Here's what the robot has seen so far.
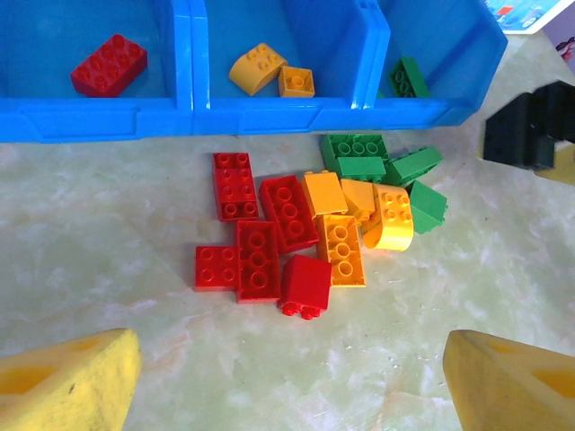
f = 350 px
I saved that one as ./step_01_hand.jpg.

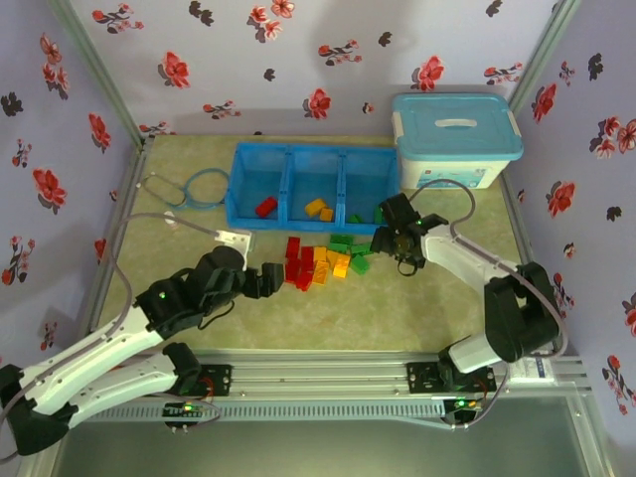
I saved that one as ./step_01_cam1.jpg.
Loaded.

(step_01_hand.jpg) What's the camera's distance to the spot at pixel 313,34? roughly 38.1 cm
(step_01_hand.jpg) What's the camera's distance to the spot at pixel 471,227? roughly 38.4 cm
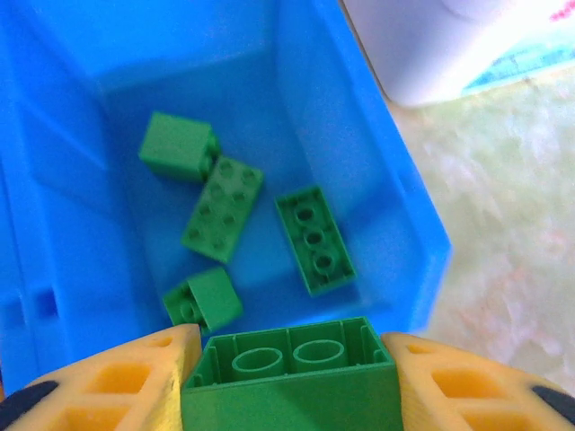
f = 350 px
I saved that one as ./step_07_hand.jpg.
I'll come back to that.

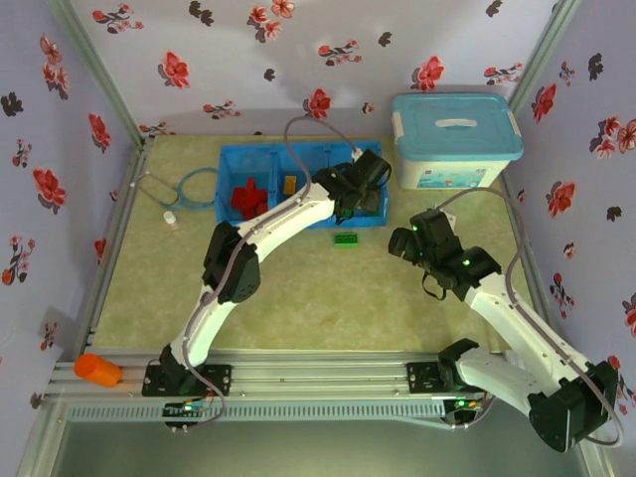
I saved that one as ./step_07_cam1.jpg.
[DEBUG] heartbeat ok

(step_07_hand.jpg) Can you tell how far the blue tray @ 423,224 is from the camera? roughly 13.8 cm
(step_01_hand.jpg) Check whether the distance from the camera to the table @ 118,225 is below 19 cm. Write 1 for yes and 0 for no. 0
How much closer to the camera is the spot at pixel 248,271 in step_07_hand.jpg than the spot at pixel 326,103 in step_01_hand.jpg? 7.8 cm
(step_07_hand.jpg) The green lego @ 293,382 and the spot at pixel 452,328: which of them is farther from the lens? the spot at pixel 452,328
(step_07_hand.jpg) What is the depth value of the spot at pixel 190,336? roughly 8.5 cm
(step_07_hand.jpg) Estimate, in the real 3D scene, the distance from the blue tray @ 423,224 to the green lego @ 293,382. roughly 9.2 cm
